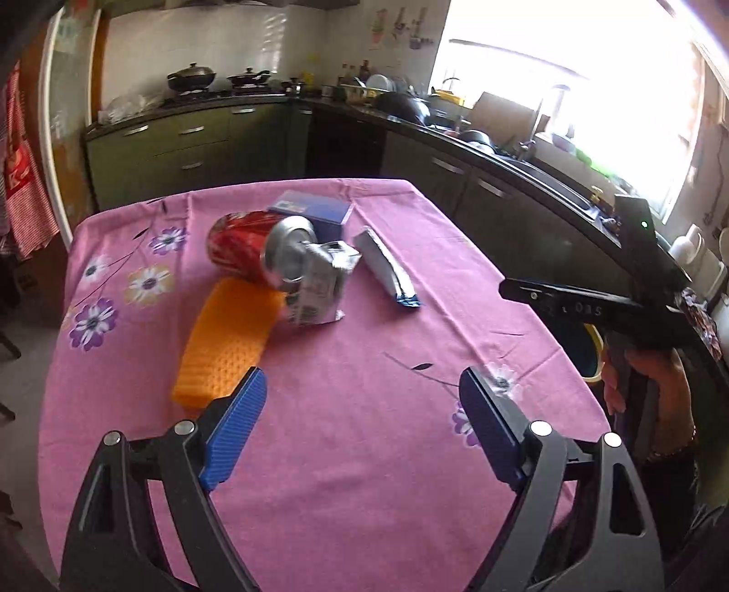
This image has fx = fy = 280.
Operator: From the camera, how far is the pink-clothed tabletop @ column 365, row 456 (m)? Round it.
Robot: 0.18 m or so.
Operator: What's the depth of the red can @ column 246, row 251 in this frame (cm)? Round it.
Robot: The depth is 22 cm.
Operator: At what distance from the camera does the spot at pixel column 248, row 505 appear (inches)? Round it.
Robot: 5 in.
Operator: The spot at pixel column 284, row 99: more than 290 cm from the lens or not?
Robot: No
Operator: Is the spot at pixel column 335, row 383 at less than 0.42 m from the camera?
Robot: Yes
